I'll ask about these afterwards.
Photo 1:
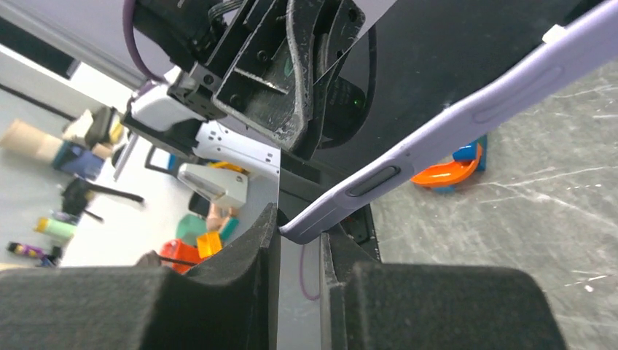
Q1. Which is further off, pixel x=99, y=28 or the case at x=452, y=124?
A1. pixel x=99, y=28

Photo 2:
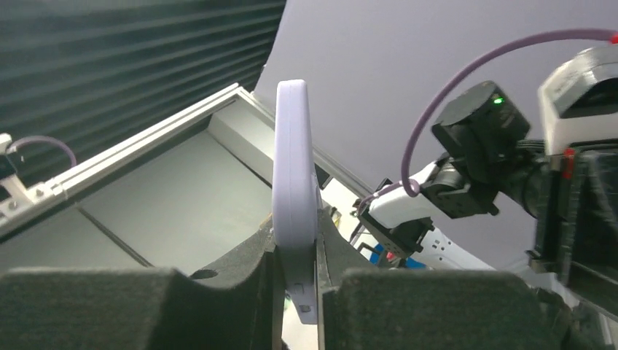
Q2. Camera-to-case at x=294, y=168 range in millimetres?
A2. 109 mm

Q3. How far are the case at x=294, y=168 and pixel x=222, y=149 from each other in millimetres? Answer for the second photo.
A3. 3817 mm

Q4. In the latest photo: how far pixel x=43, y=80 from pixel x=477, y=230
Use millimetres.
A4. 2362 mm

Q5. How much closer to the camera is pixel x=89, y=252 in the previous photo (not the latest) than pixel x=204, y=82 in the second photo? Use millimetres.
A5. 892 mm

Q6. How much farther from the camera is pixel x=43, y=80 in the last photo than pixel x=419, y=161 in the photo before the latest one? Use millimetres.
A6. 1740 mm

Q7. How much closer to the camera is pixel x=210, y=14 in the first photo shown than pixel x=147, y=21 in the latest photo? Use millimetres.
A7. 1923 mm

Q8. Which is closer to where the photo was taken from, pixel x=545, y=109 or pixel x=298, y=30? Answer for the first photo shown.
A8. pixel x=298, y=30

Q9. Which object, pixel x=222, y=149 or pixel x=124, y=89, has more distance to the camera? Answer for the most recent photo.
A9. pixel x=222, y=149

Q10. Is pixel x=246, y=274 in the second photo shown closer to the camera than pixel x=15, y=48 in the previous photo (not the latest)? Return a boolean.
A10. true

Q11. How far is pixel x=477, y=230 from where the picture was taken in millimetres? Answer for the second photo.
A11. 850 mm

